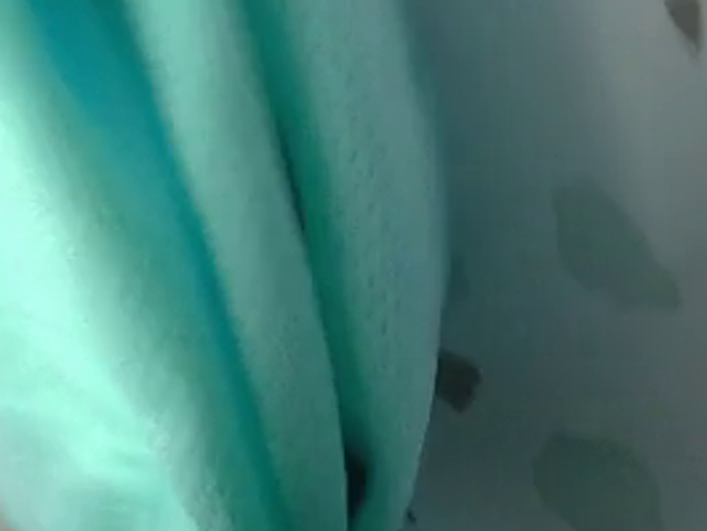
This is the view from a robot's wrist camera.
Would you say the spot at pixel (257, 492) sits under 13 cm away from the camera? yes
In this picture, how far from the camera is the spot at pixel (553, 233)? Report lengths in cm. 10.9 cm
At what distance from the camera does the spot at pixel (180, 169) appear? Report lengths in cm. 9.5 cm
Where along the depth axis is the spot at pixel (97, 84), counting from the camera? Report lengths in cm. 9.5 cm
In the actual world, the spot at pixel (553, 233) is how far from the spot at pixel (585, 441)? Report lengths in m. 0.028 m
